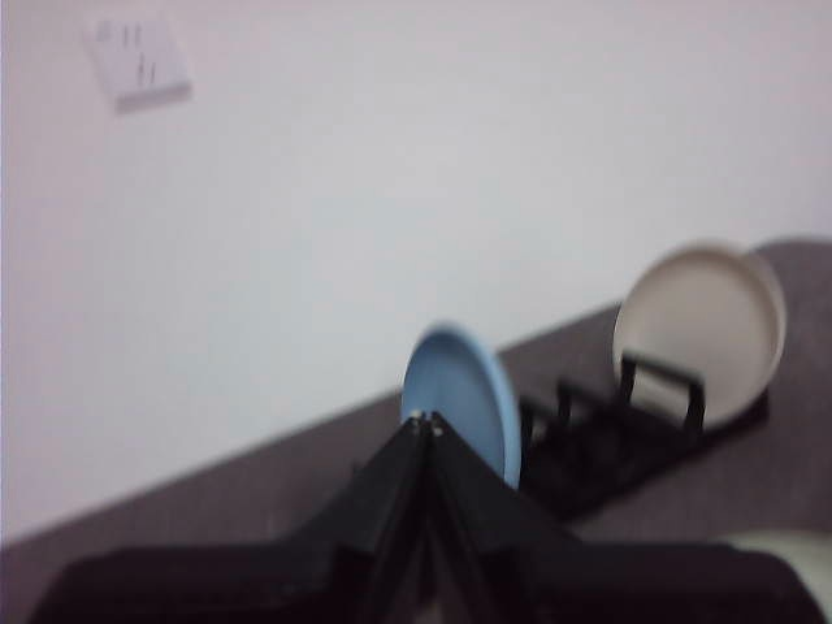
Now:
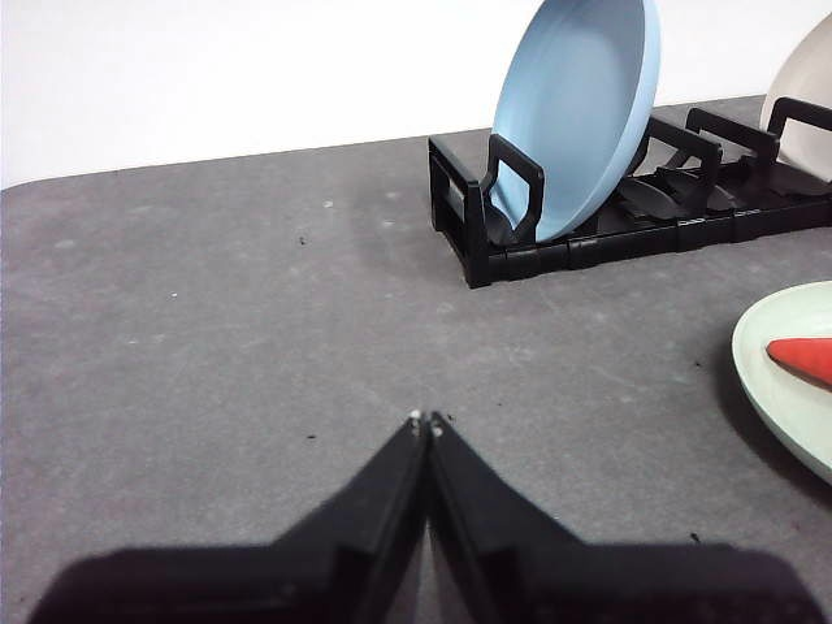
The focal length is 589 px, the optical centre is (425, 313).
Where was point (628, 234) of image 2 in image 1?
hidden
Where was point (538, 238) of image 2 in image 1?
hidden
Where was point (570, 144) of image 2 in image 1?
hidden
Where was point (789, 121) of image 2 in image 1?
[635, 374]
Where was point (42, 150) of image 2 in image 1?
out of view
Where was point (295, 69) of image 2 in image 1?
[218, 396]
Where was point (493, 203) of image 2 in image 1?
hidden
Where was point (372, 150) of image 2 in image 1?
[300, 446]
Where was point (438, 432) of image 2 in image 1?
on the gripper
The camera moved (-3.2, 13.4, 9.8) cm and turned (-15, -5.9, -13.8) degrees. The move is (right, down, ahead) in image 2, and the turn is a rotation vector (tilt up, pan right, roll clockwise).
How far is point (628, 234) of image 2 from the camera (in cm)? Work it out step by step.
Match in image 1: hidden, so can't triangulate
Depth by eye ≈ 44.6 cm
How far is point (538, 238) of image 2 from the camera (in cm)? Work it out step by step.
Match in image 1: hidden, so can't triangulate
Depth by eye ≈ 43.0 cm
